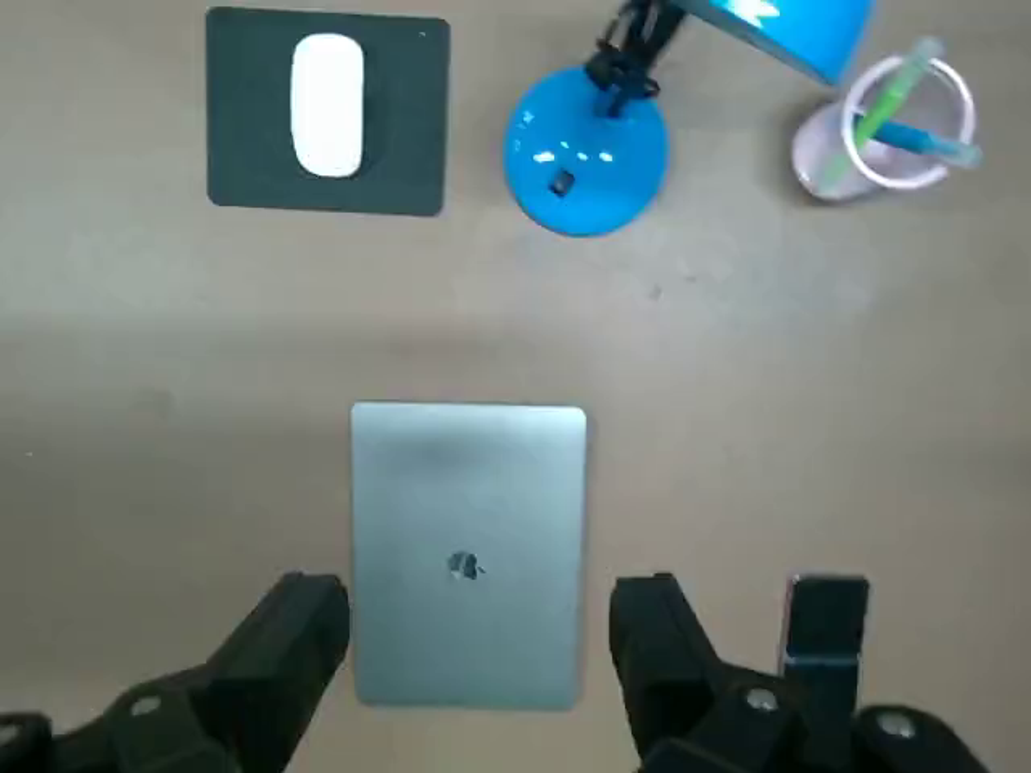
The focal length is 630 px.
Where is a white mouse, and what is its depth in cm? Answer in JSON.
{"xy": [327, 105], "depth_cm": 50.6}
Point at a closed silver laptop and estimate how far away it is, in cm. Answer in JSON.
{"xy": [469, 530], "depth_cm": 57.8}
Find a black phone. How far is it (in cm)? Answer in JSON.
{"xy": [830, 620], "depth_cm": 58.7}
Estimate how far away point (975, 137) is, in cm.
52.4
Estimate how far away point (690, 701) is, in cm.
9.6
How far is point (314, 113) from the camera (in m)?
0.507
